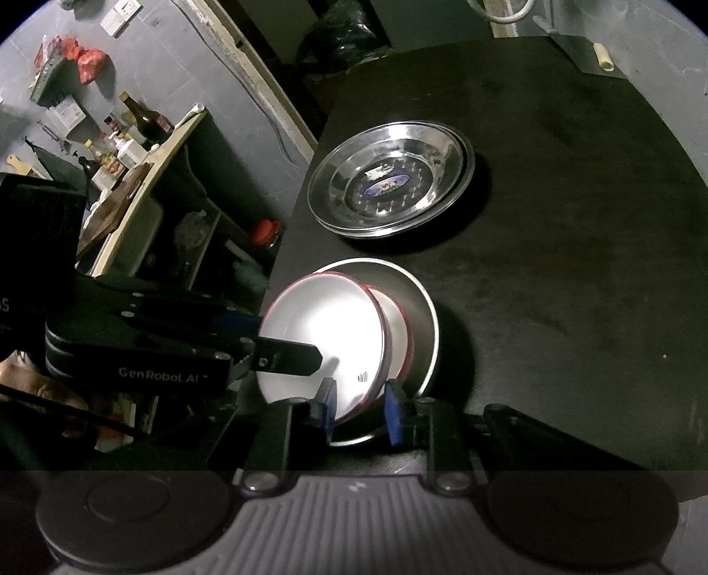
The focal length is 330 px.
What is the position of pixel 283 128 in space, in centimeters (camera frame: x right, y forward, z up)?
(-26.4, 98.3, 62.0)

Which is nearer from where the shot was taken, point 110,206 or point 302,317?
point 302,317

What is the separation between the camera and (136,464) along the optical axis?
52mm

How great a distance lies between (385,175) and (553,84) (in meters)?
0.295

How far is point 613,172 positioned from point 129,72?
4.427 ft

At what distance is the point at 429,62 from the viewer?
0.448 m

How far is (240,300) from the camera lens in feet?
4.500

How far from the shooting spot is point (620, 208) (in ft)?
0.705

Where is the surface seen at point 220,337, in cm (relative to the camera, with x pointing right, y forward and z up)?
(-6.6, 14.3, -1.4)

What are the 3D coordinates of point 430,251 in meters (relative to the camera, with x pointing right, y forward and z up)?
(0.062, 0.277, 0.049)

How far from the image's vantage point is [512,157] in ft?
0.942

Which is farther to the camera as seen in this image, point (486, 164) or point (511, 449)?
point (486, 164)

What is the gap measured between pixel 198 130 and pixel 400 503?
1.310 m

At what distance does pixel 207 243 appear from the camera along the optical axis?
1.170 m

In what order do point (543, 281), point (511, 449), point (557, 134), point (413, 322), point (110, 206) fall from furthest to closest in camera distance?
point (110, 206) > point (557, 134) > point (543, 281) > point (413, 322) > point (511, 449)

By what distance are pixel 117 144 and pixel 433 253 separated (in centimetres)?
132.6

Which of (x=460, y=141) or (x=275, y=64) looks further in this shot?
(x=275, y=64)

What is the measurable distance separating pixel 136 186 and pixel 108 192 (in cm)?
41.6

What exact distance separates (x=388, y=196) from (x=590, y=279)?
0.207 metres

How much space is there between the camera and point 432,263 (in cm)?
27.1

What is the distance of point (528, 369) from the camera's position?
203 millimetres

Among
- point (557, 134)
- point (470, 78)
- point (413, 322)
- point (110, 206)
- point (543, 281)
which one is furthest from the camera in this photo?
point (110, 206)

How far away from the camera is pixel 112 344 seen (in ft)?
0.312
